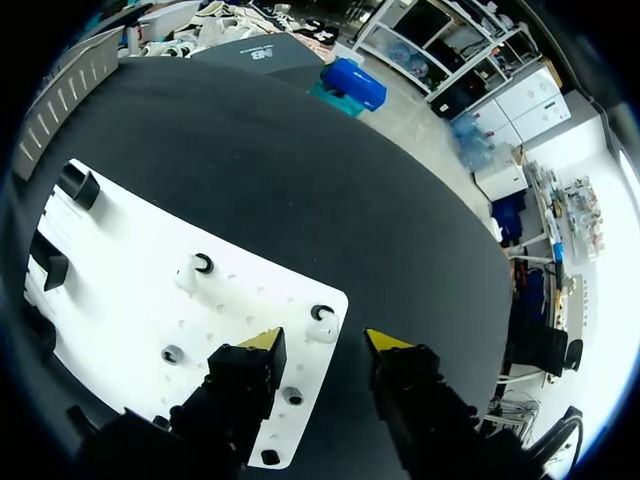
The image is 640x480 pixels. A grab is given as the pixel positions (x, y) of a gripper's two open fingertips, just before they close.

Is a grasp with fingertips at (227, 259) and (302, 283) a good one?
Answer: No

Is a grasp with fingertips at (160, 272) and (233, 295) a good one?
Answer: Yes

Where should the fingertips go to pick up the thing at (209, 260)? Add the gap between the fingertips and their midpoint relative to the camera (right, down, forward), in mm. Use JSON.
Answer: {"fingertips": [[175, 261], [224, 282]], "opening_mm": 33, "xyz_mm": [-72, 12, 105]}

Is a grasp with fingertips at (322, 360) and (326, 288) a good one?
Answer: Yes

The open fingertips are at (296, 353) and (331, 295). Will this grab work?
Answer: No

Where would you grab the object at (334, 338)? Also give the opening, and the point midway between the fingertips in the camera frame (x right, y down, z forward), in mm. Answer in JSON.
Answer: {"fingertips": [[289, 328], [340, 322]], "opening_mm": 34, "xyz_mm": [-5, 47, 127]}

